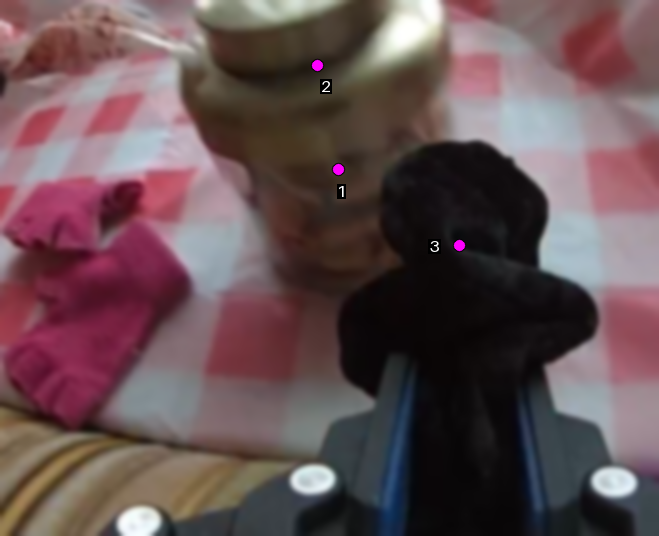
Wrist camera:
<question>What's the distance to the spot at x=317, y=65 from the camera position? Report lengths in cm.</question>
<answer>23.2 cm</answer>
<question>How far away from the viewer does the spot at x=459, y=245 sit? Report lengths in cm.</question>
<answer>11.1 cm</answer>
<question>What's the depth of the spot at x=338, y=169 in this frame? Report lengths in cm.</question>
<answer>27.0 cm</answer>
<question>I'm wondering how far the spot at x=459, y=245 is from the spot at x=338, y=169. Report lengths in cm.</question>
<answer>16.6 cm</answer>
